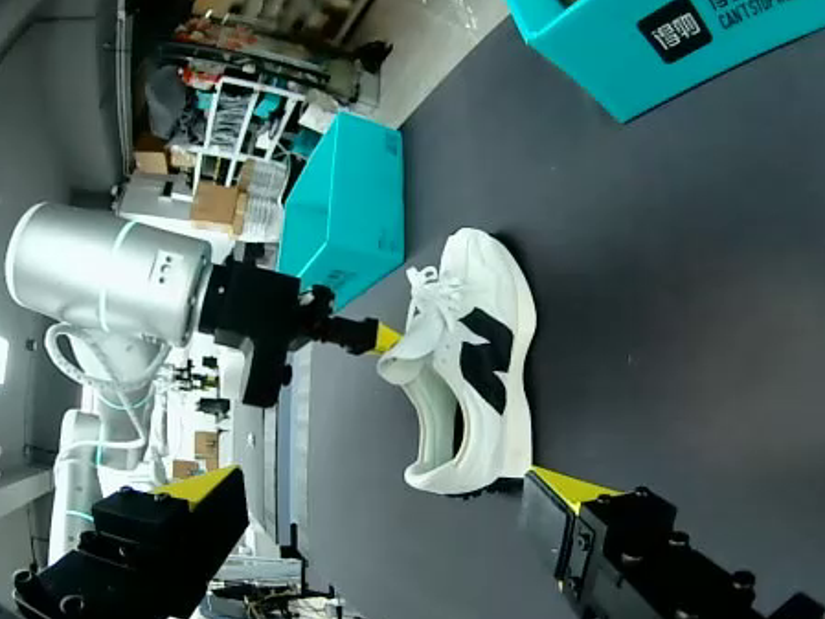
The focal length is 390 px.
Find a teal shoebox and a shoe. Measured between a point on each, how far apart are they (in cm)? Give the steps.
Teal shoebox: pixel (647, 56), depth ≈ 19.6 cm
Shoe: pixel (473, 307), depth ≈ 38.1 cm
Difference in the image plane ≈ 23.4 cm
Depth difference = 38.1 - 19.6 = 18.5 cm
Distance = √(difference in the image plane² + depth difference²) = √(23.4² + 18.5²) = 29.8 cm
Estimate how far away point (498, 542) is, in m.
0.373
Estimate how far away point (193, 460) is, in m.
3.967
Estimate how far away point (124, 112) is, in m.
3.225
